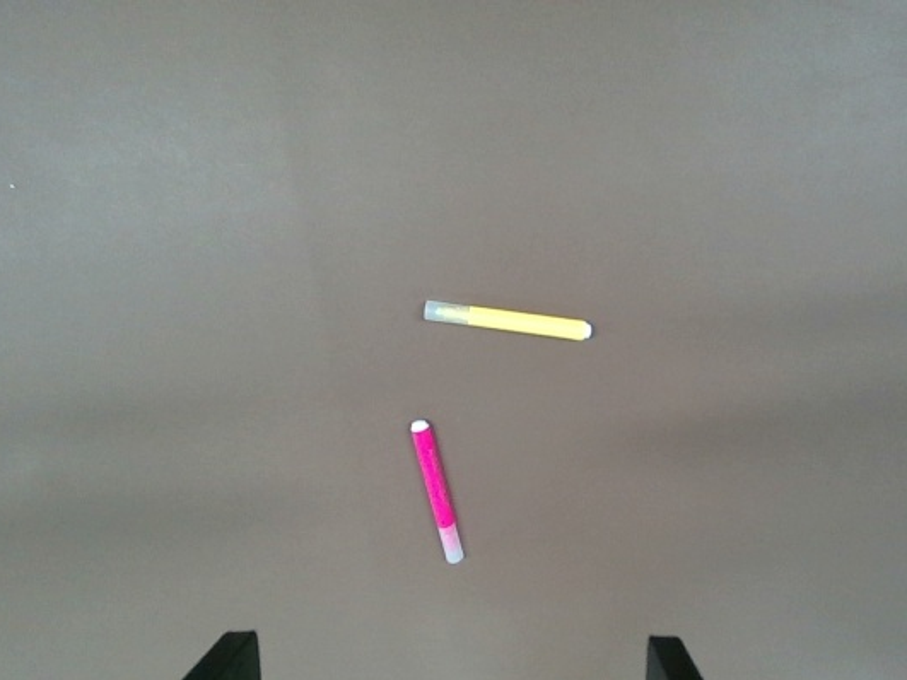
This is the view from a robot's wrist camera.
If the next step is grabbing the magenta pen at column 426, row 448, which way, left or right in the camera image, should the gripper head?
left
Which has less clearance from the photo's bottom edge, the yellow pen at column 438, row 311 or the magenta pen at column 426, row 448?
the magenta pen
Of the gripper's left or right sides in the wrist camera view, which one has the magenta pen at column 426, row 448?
left
